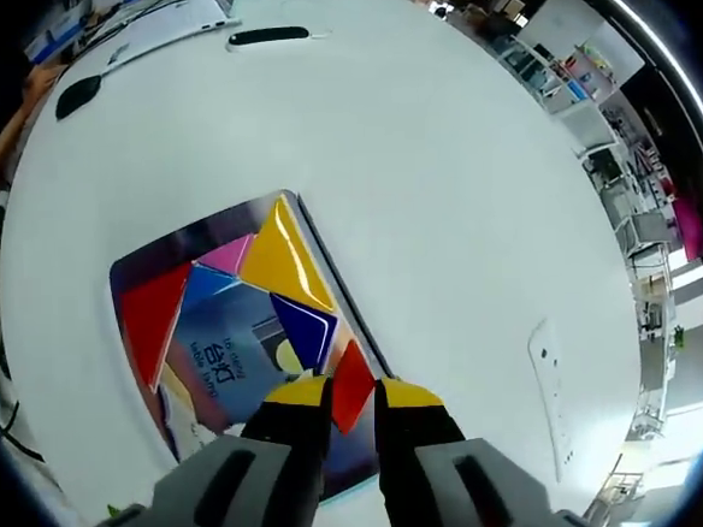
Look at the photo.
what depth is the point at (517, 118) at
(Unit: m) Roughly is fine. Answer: The point at (517, 118) has a depth from the camera of 0.37 meters.
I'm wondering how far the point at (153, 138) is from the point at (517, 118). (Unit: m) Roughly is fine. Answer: Going straight from the point at (517, 118) to the point at (153, 138) covers 0.59 meters.
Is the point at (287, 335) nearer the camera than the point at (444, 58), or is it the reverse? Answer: Looking at the point at (287, 335) and the point at (444, 58), the camera sits closer to the point at (287, 335).
